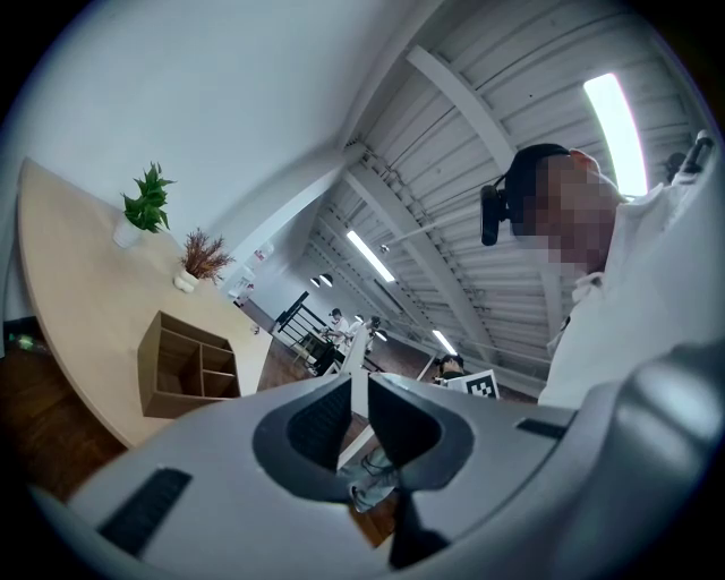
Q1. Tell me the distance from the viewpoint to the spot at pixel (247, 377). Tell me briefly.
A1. Roughly 1.6 ft.

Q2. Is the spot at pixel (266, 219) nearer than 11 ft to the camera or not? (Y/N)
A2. Y.

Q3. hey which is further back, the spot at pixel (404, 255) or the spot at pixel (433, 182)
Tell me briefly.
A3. That's the spot at pixel (404, 255).

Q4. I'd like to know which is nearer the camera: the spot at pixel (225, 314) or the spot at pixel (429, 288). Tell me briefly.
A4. The nearer one is the spot at pixel (225, 314).

